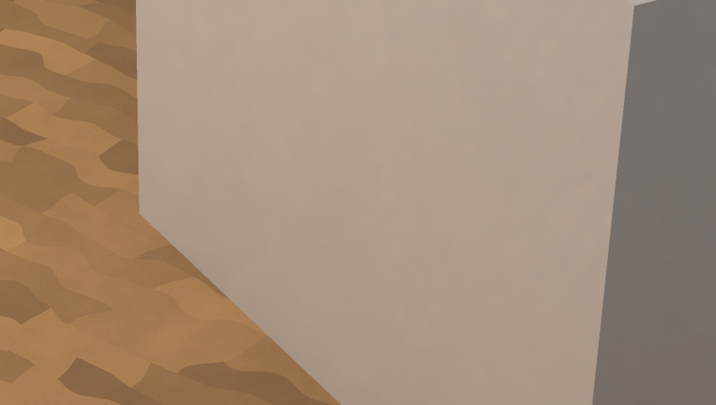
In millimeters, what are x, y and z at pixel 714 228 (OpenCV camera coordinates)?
(108, 8, 687)

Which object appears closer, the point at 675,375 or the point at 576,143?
the point at 576,143

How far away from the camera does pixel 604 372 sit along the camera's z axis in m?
0.689

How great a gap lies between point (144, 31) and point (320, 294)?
145mm

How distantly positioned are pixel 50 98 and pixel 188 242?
157 millimetres

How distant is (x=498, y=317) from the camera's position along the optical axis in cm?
72.7

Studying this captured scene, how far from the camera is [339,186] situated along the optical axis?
0.797 meters

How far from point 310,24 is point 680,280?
17.2 cm

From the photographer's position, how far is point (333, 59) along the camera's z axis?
777 millimetres

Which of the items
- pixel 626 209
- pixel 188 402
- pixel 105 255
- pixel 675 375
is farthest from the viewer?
pixel 105 255

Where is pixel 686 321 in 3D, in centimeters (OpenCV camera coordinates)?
(10.2, 3.7, 70.0)

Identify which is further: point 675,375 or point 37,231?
point 37,231

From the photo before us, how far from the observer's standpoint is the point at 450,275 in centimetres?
74.6

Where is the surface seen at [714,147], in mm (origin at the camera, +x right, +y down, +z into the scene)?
(106, -16, 670)

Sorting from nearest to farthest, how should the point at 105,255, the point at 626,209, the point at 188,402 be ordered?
the point at 626,209 < the point at 188,402 < the point at 105,255

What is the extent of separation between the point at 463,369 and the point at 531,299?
0.056 meters

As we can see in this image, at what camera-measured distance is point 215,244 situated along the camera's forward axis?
895mm

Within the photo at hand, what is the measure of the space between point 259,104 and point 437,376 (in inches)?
5.15

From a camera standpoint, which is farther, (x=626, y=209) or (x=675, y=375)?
(x=675, y=375)

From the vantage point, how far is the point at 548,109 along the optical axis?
67.4cm

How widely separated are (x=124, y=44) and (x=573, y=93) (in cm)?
46.7

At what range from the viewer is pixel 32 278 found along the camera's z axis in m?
0.905

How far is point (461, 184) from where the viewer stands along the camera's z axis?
72.6 cm
